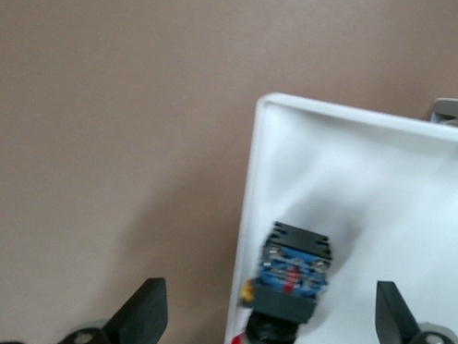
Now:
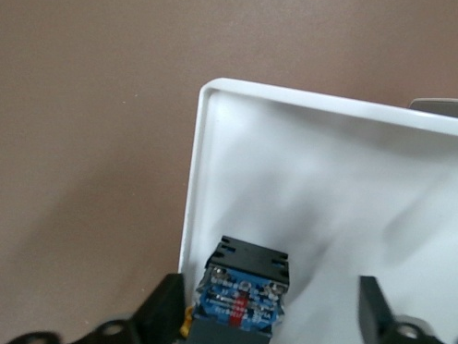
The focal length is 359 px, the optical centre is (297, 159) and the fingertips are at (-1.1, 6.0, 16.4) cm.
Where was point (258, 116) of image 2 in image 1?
[305, 123]
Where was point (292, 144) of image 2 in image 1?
[333, 146]
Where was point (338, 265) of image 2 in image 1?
[371, 245]
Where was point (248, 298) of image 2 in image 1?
[299, 271]
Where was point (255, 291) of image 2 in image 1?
[304, 266]
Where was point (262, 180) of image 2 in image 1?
[307, 176]
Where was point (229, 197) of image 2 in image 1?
[280, 190]
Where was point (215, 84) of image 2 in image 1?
[271, 98]
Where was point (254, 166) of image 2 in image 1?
[301, 164]
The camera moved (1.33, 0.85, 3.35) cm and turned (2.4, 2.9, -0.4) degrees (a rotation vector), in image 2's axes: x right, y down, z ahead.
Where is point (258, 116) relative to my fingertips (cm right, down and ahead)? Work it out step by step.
In image 1: (305, 123)
Lens distortion: small
Corrected for the turn = (305, 123) rotated by (-2.4, -2.9, 0.4) degrees = (287, 138)
Parallax in x = 287 - 258 = 29 px
Pixels from centre = 287 - 297 = -10 px
Depth = (focal length · move right - pixels from centre · move ahead) / parallax = (359 · 1.33 - (-10) · 3.35) / 29 = (477.47 - (-33.5)) / 29 = 510.97 / 29 = 17.6 cm
Right of the camera = (x - centre x) · depth / focal length = (258 - 297) · 17.6 / 359 = -1.9 cm
Down from the camera = (y - centre y) · depth / focal length = (116 - 159) · 17.6 / 359 = -2.1 cm
Offset = (right, down, depth) - fingertips = (-1.9, -2.1, 17.6) - (-1.1, 6.0, 16.4) = (-0.8, -8.1, 1.2) cm
Between the fingers? no
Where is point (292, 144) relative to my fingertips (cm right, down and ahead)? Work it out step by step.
In image 1: (333, 146)
Lens distortion: small
Corrected for the turn = (333, 146) rotated by (-2.4, -2.9, 0.4) degrees = (315, 161)
Parallax in x = 315 - 292 = 23 px
Pixels from centre = 315 - 297 = 18 px
Depth = (focal length · move right - pixels from centre · move ahead) / parallax = (359 · 1.33 - 18 · 3.35) / 23 = (477.47 - 60.3) / 23 = 417.17 / 23 = 18.1 cm
Right of the camera = (x - centre x) · depth / focal length = (292 - 297) · 18.1 / 359 = -0.3 cm
Down from the camera = (y - centre y) · depth / focal length = (144 - 159) · 18.1 / 359 = -0.8 cm
Offset = (right, down, depth) - fingertips = (-0.3, -0.8, 18.1) - (-1.1, 6.0, 16.4) = (0.8, -6.8, 1.7) cm
Between the fingers? no
